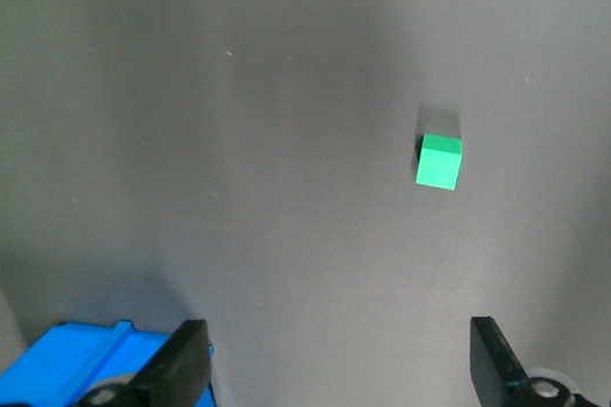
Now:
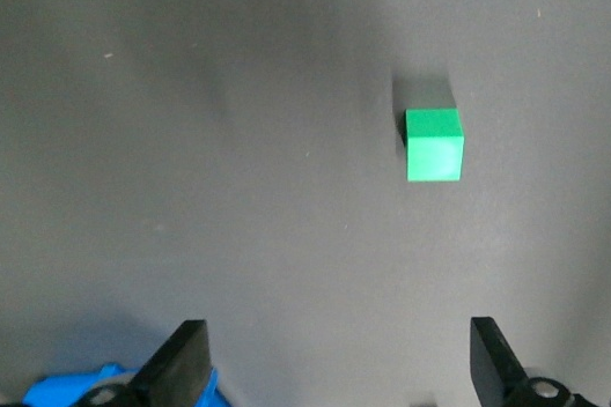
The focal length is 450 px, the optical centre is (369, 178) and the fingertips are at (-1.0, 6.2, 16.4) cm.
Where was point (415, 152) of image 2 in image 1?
[425, 161]
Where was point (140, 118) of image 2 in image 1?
[231, 102]
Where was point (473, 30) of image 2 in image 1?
[481, 84]
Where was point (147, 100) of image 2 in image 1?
[242, 90]
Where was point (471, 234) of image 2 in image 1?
[460, 241]
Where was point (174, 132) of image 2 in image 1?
[251, 118]
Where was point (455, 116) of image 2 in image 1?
[459, 143]
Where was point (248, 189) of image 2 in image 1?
[291, 175]
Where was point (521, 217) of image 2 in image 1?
[502, 231]
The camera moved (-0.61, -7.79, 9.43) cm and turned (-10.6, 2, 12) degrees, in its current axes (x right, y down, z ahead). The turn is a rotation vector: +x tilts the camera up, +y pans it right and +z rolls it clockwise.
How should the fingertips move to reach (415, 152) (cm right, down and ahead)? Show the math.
Match in image 1: (425, 161)
Lens distortion: small
Without the rotation = (425, 161) rotated by (10.6, -2, -12) degrees = (397, 67)
Disparity in y = 67 - 152 = -85 px
Pixels from centre = 67 - 178 = -111 px
Depth = (focal length * move down - pixels from centre * move ahead) / disparity = (450 * (-7.79) - (-111) * 9.43) / (-85) = (-3505.5 - (-1046.73)) / (-85) = -2458.77 / (-85) = 28.9 cm
Right of the camera = (x - centre x) * depth / focal length = (415 - 369) * 28.9 / 450 = 3.0 cm
Down from the camera = (y - centre y) * depth / focal length = (152 - 178) * 28.9 / 450 = -1.7 cm
From the fingertips = (right, down, depth) - fingertips = (3.0, -1.7, 28.9) - (-1.0, 6.2, 16.4) = (4.0, -7.9, 12.5) cm
Between the fingers? no
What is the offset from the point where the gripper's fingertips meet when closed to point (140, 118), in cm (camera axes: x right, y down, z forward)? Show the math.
Match in image 1: (231, 102)
Lens distortion: small
Without the rotation = (231, 102) rotated by (10.6, -2, -12) degrees = (185, 46)
Disparity in y = 46 - 118 = -72 px
Pixels from centre = 46 - 178 = -132 px
Depth = (focal length * move down - pixels from centre * move ahead) / disparity = (450 * (-7.79) - (-132) * 9.43) / (-72) = (-3505.5 - (-1244.76)) / (-72) = -2260.74 / (-72) = 31.4 cm
Right of the camera = (x - centre x) * depth / focal length = (140 - 369) * 31.4 / 450 = -16.0 cm
Down from the camera = (y - centre y) * depth / focal length = (118 - 178) * 31.4 / 450 = -4.2 cm
From the fingertips = (right, down, depth) - fingertips = (-16.0, -4.2, 31.4) - (-1.0, 6.2, 16.4) = (-15.0, -10.4, 15.0) cm
Between the fingers? no
